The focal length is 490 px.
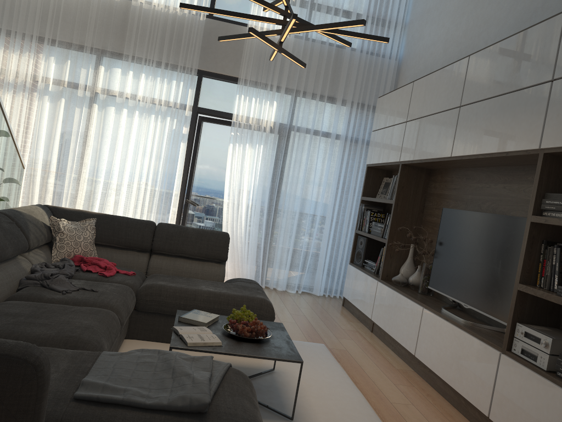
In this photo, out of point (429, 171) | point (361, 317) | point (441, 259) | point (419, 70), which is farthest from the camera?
point (419, 70)

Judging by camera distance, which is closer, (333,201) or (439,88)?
(439,88)

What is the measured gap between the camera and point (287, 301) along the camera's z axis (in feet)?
18.0

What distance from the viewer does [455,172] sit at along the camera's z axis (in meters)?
4.29

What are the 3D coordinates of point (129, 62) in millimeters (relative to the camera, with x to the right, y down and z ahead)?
(-1729, -1692, 5546)

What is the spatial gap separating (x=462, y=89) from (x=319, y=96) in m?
2.41

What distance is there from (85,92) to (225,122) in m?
1.66

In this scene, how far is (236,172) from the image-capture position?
18.9ft

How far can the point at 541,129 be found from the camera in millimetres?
2762

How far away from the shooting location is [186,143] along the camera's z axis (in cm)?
571

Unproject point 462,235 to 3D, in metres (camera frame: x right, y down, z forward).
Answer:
(1.41, 0.19, 3.76)

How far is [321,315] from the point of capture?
16.8 feet

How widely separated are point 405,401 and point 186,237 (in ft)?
7.11

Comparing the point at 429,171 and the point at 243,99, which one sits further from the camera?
the point at 243,99

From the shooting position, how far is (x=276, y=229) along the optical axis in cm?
598

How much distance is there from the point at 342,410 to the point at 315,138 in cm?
376

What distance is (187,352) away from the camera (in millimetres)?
3346

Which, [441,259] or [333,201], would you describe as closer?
[441,259]

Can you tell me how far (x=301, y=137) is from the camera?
5886 mm

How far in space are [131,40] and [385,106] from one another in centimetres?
295

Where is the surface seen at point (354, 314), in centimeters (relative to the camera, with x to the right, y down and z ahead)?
(81, 113, 533)

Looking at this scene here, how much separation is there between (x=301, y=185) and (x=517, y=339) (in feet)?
11.6

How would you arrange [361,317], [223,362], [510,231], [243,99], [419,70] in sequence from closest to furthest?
1. [223,362]
2. [510,231]
3. [361,317]
4. [419,70]
5. [243,99]
